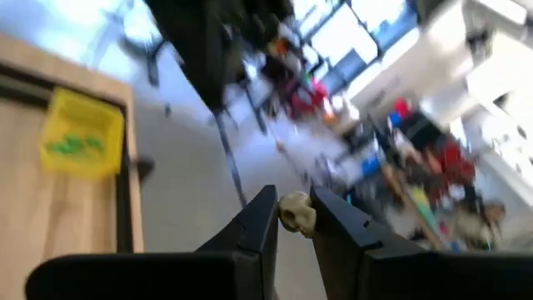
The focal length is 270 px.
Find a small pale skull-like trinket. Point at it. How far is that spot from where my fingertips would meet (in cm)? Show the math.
Where the fingertips would meet: at (298, 195), depth ≈ 10.9 cm
Small pale skull-like trinket: at (296, 216), depth ≈ 8.9 cm
Ahead = object depth − fingertip depth = 8.9 − 10.9 = -2.0 cm
Right of the fingertips ≈ -0.3 cm
Down from the fingertips ≈ 0.4 cm
Straight-line distance = √(ahead² + right² + down²) = √((-2.0)² + (-0.3)² + 0.4²) = 2.1 cm
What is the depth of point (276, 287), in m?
1.845
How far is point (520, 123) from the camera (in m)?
3.737
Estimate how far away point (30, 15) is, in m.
1.783
